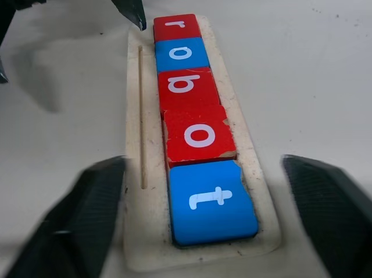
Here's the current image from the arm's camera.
the wooden tray at pixel (x=136, y=115) camera distance (centimeters): 12.3
distance the surface at (x=266, y=41) to the surface at (x=153, y=200) (centimeters): 13.7
camera-to-surface at (x=153, y=200) distance (centimeters): 9.5
distance from camera to the surface at (x=293, y=96) (centimeters): 13.1
true distance the surface at (x=120, y=257) to the wooden tray at pixel (x=136, y=115) (centimeters): 6.8
camera depth of the surface at (x=141, y=41) (centimeters): 16.0
range to the surface at (x=85, y=87) (centimeters): 14.3
